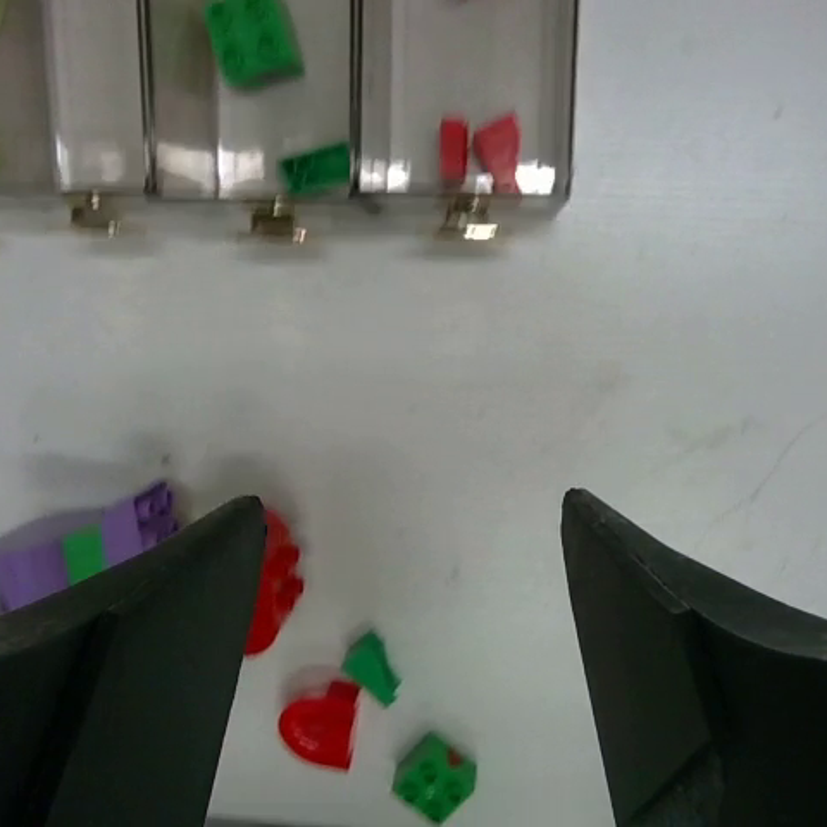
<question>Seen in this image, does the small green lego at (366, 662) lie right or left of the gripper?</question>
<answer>left</answer>
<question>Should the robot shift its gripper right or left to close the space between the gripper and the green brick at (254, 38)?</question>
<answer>left</answer>
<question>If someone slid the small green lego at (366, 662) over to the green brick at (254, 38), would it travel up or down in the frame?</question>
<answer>up</answer>
